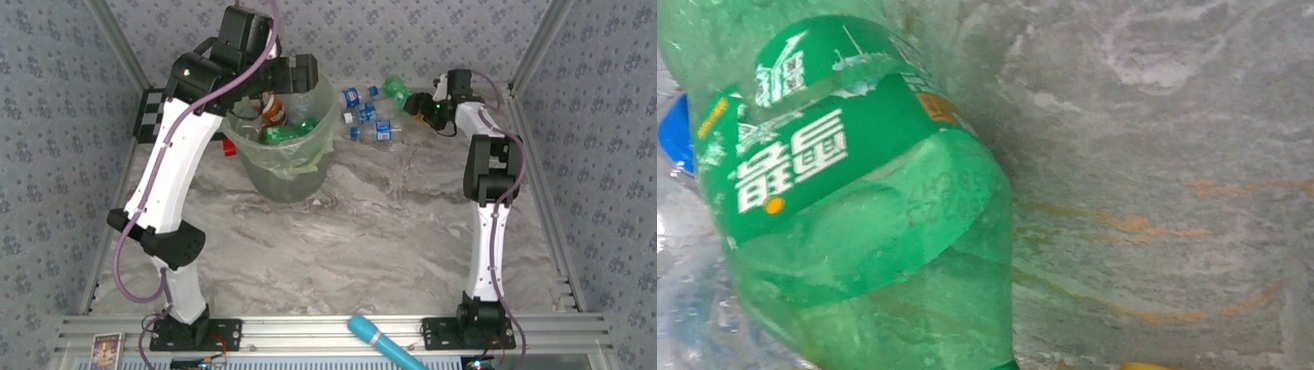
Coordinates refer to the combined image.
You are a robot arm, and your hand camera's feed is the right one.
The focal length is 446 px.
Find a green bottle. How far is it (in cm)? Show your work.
Pixel: (861, 196)
Opposite edges: (728, 263), (1006, 178)
Span in the image = sqrt((1006 - 728)^2 + (263 - 178)^2) = 291 px
Physical span: about 4.9 cm
Distance = focal length * physical span / span in the image = 446 * 4.9 / 291 = 7.5 cm
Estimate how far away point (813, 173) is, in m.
0.071
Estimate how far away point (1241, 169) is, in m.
0.086
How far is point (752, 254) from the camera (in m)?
0.070
